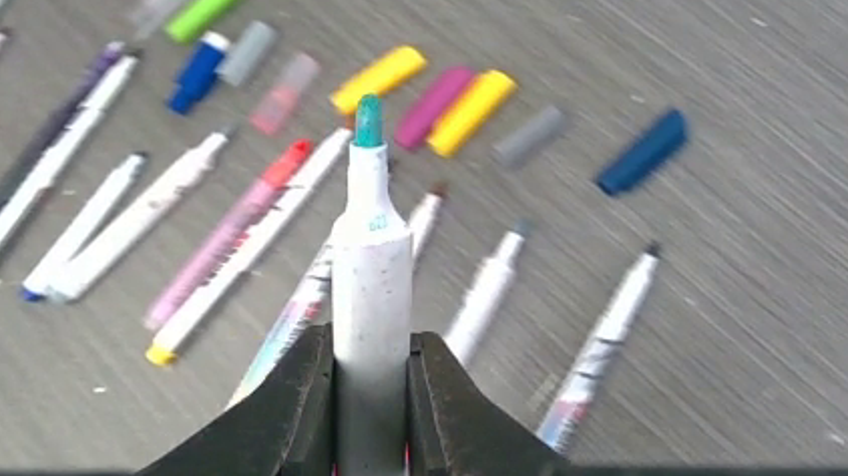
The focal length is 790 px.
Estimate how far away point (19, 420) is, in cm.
35.0
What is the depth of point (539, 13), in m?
0.341
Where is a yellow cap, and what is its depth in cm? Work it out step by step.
Pixel: (489, 91)
Edge pixels: (435, 148), (503, 75)
Apparent size = √((503 − 435)² + (148 − 75)²) = 100 px
Actual size ≈ 4.2 cm
Depth = focal length × actual size ÷ apparent size = 790 × 4.2 ÷ 100 = 33.2 cm
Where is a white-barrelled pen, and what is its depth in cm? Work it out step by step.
Pixel: (119, 181)
Edge pixels: (27, 298), (140, 153)
Apparent size = √((140 − 27)² + (298 − 153)²) = 184 px
Actual size ≈ 8.3 cm
Depth = focal length × actual size ÷ apparent size = 790 × 8.3 ÷ 184 = 35.6 cm
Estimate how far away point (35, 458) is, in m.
0.344
